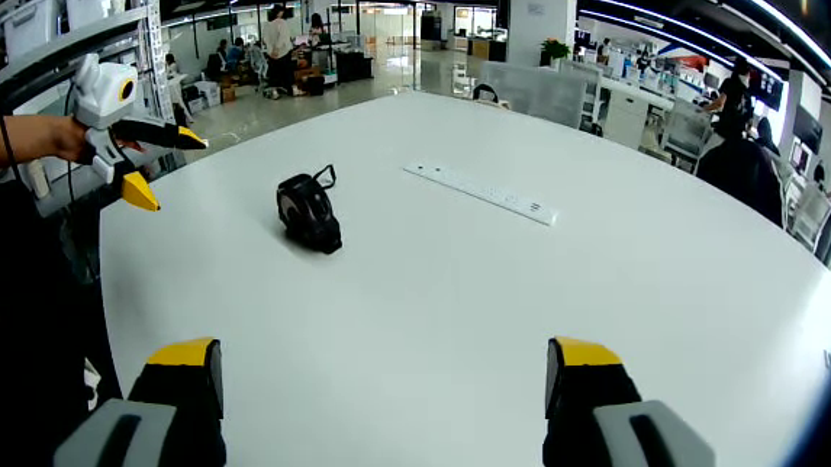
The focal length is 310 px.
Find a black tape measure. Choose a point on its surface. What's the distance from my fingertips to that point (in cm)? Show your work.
Where the fingertips would meet: pixel (396, 338), depth: about 12.5 cm
Black tape measure: pixel (305, 211), depth: about 36.7 cm
Ahead = object depth - fingertip depth = 36.7 - 12.5 = 24.2 cm
Right of the fingertips: about -10.4 cm
Down from the fingertips: about -4.7 cm
Total distance = sqrt(ahead^2 + right^2 + down^2) = sqrt(24.2^2 + (-10.4)^2 + (-4.7)^2) = 26.8 cm
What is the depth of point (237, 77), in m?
4.918
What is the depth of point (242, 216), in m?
0.462
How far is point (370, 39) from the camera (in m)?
5.349
